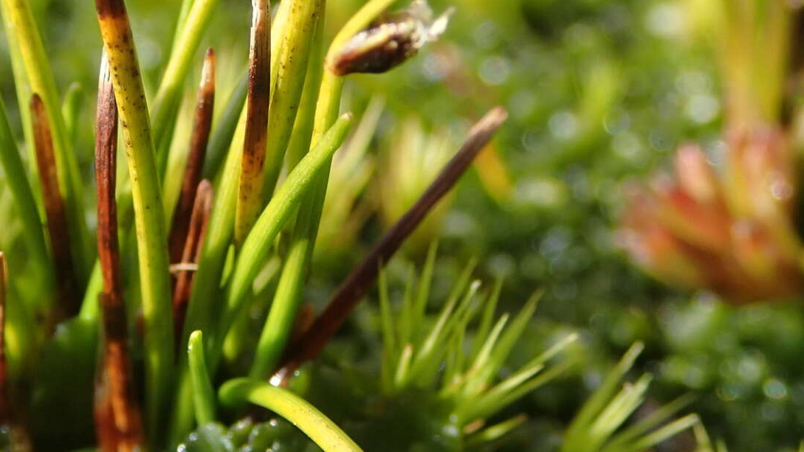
Estimate the actual length of the brown stem tip near <387, 249>.
=> End to end, the brown stem tip near <387, 249> spans about 1.3 centimetres.
